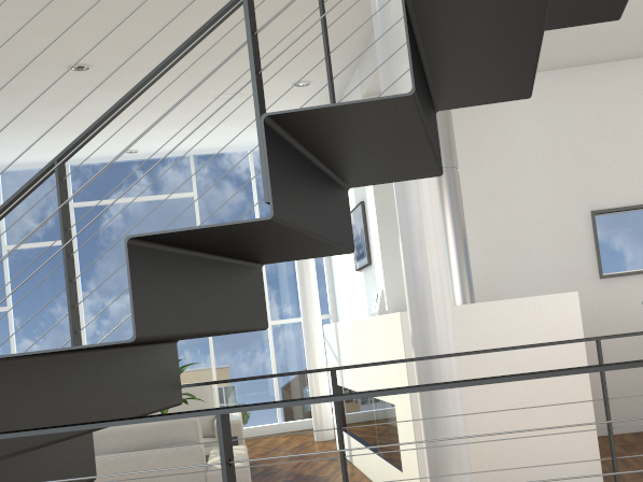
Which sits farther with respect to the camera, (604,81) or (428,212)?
(604,81)

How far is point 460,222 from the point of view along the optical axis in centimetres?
490

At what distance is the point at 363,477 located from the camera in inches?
201

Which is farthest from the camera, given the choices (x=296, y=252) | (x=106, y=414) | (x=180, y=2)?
(x=180, y=2)

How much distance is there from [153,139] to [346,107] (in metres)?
6.04

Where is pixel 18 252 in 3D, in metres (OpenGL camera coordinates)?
(-2.45, -0.09, -7.98)

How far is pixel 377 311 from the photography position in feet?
17.2

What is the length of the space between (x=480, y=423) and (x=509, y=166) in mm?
2325

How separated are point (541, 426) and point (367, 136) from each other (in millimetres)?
2327

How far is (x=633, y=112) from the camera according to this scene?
220 inches

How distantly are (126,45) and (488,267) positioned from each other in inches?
94.6

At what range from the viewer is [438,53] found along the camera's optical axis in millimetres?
1886

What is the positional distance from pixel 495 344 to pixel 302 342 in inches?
176

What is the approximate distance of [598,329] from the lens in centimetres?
552

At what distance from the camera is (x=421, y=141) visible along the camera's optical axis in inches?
74.9

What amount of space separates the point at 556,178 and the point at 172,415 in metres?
4.51

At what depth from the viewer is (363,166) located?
2.12 meters

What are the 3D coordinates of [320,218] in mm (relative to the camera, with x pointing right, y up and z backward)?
(-1, 45, -1964)

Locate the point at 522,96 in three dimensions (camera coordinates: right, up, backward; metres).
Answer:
(0.50, 0.36, -2.35)

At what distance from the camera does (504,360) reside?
3779mm

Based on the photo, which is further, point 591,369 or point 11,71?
point 11,71

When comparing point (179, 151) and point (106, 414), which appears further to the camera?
point (179, 151)

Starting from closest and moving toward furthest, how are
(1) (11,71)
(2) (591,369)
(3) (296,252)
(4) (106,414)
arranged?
(2) (591,369)
(4) (106,414)
(3) (296,252)
(1) (11,71)
